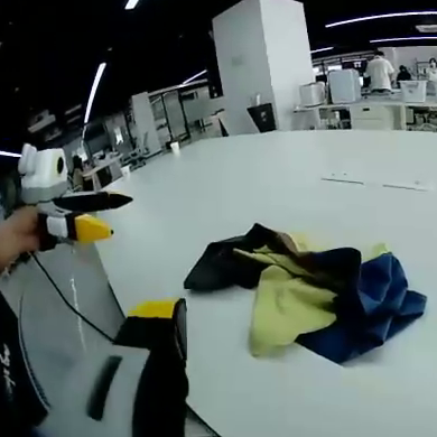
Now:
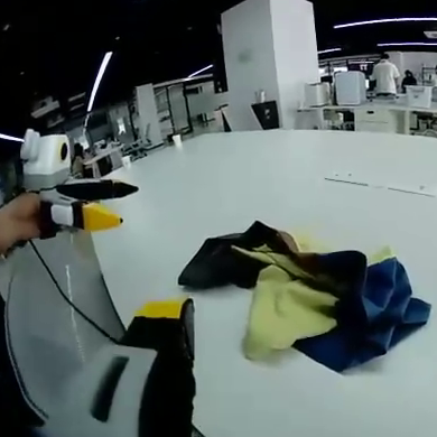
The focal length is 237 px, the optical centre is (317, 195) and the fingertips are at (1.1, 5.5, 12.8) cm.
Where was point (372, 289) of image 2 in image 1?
[368, 284]
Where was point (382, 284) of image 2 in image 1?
[378, 278]
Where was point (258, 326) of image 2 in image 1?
[261, 324]
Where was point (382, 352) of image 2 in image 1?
[380, 343]
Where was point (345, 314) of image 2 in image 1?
[343, 308]
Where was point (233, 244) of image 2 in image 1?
[235, 247]
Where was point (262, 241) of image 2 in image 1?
[263, 242]
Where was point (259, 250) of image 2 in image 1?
[260, 251]
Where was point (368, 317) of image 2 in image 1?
[365, 311]
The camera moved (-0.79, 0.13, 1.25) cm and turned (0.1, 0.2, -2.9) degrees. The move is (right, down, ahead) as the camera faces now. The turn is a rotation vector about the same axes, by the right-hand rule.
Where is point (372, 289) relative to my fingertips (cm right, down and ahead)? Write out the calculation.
Same point in image 1: (368, 284)
Lens distortion: small
With the camera's turn undone = (368, 284) rotated by (-0.1, -0.2, 2.9) degrees = (363, 287)
Shift in x = 363 - 372 = -9 px, too small to triangulate
Depth by eye ≈ 25.1 cm
Right of the camera ≈ 6.2 cm
Down from the camera ≈ 10.9 cm
From the fingertips = (right, down, depth) - fingertips = (6.2, 10.9, 25.1) - (1.1, 5.5, 12.8) = (5.1, 5.4, 12.3) cm
Between the fingers? no
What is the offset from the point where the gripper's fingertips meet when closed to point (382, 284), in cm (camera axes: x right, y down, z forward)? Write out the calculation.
Same point in image 1: (378, 278)
Lens distortion: small
With the camera's turn undone = (378, 278) rotated by (-0.1, -0.2, 2.9) degrees = (373, 281)
Shift in x = 373 - 382 = -9 px, too small to triangulate
Depth by eye ≈ 25.6 cm
Right of the camera ≈ 7.6 cm
Down from the camera ≈ 10.4 cm
From the fingertips = (right, down, depth) - fingertips = (7.6, 10.4, 25.6) - (1.1, 5.5, 12.8) = (6.5, 4.9, 12.8) cm
Between the fingers? no
